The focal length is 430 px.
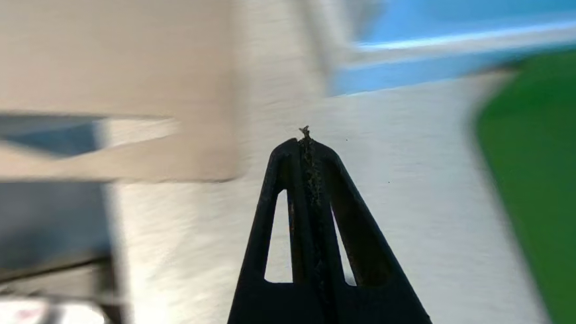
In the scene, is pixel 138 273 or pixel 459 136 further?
pixel 459 136

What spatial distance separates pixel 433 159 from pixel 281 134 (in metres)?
0.129

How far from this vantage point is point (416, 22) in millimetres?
312

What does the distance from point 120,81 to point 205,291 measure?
0.549ft

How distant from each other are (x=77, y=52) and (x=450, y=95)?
31.4cm

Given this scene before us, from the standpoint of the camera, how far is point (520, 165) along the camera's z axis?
379mm

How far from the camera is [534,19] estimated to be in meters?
0.357

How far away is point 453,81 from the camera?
39.5cm

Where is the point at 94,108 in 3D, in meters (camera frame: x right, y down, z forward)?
(-0.142, -0.039, 0.305)

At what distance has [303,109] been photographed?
34.6cm

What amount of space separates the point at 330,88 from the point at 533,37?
0.184 m

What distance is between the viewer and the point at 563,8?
0.354m

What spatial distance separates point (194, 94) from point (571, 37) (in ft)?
1.087

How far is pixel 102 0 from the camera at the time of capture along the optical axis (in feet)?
1.105

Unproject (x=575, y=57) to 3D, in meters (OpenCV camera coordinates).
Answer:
(0.260, -0.094, 0.401)

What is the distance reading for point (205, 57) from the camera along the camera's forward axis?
33.9cm

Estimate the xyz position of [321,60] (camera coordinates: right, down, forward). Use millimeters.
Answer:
(26, -80, 341)

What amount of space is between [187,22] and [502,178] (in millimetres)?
290

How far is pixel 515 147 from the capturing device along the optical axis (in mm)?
385
